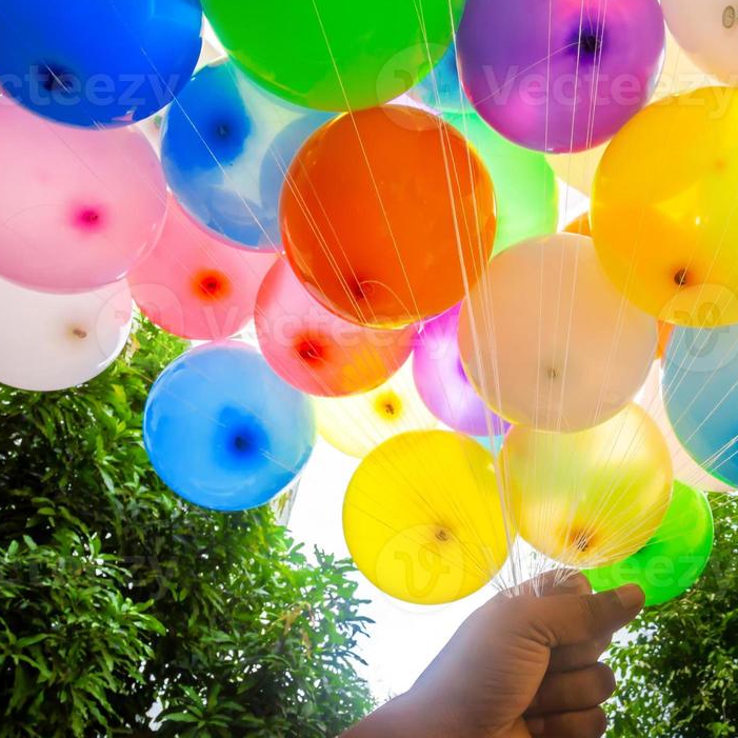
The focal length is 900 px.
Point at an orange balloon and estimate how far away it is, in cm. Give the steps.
Position in the image: (387, 215)
Opposite edges: (376, 107), (399, 326)
Size in the image = sqrt((399 - 376)^2 + (326 - 107)^2) = 220 px
Real size: about 22.9 cm
Depth = focal length * real size / size in the image = 900 * 22.9 / 220 = 93.7 cm
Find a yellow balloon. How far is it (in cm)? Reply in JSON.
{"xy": [709, 207], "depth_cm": 88.2}
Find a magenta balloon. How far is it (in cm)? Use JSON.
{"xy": [559, 43], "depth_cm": 90.4}
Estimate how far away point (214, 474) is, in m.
1.23
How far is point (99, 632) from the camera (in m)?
1.41
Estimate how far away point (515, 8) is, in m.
0.91
